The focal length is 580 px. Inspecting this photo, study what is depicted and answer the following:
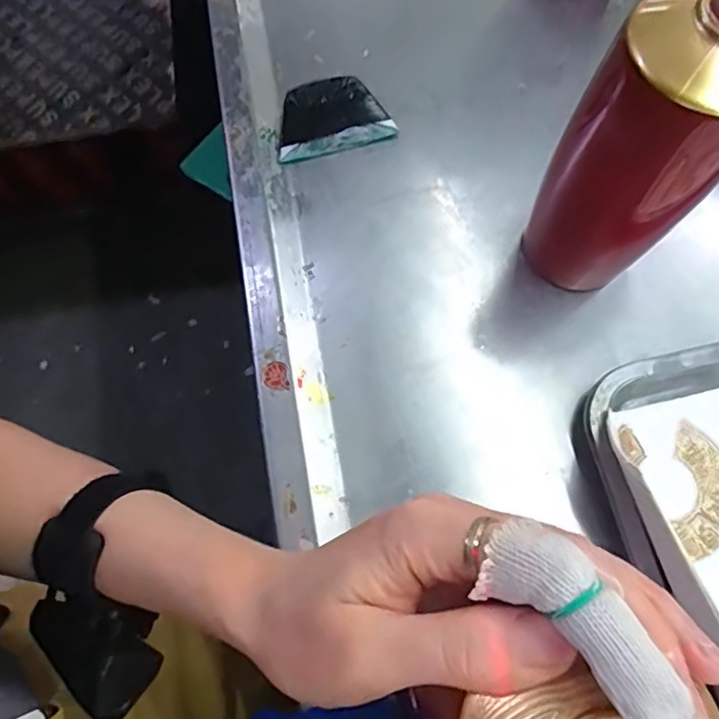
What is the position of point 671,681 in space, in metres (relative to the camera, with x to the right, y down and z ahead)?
(0.078, 0.080, 0.143)

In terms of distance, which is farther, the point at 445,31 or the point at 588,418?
the point at 445,31

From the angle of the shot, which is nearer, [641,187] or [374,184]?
[641,187]

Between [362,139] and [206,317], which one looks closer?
[362,139]

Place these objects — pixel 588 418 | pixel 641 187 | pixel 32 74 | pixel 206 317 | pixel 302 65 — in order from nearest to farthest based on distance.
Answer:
pixel 641 187 < pixel 588 418 < pixel 302 65 < pixel 32 74 < pixel 206 317

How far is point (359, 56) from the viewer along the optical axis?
19.09 inches

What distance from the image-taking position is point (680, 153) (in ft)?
0.929

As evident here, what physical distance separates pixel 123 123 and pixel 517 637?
98.5 centimetres

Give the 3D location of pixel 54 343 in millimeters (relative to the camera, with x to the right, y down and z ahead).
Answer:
(-583, -31, 1102)

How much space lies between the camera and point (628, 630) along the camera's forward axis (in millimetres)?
147

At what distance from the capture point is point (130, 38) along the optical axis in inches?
39.06

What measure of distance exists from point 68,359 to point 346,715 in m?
0.997

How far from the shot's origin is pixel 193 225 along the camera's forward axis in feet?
4.169

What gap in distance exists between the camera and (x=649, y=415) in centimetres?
36.3

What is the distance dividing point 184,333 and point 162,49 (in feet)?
1.611

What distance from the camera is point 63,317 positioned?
3.624 feet

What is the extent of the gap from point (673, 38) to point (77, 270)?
4.187 ft

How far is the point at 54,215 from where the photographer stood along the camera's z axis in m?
1.110

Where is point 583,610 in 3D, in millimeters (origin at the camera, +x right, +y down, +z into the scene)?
(59, 66, 150)

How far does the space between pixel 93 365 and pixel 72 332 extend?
0.080 meters

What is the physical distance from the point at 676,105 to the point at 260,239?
0.260 meters

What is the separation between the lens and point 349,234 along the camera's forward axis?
42.0 cm

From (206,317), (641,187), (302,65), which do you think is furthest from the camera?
(206,317)
